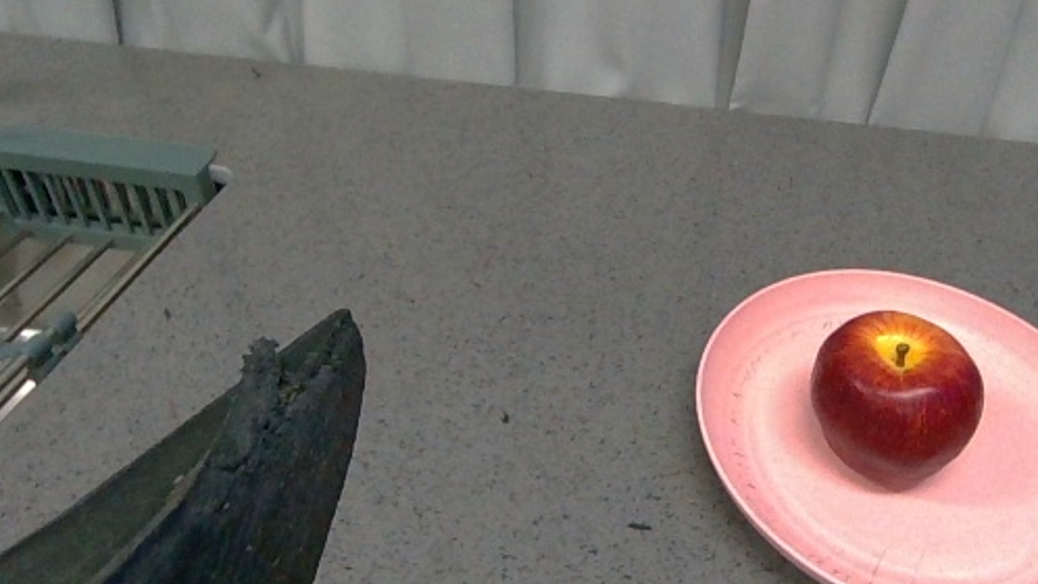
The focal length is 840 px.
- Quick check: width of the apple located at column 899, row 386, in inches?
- Maybe 3.1 inches.
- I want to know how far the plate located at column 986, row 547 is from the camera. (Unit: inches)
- 15.6 inches or so.
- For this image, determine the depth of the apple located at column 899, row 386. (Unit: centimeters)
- It's about 38.7 centimeters away.
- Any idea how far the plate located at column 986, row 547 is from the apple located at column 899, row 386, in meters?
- The distance is about 0.093 meters.
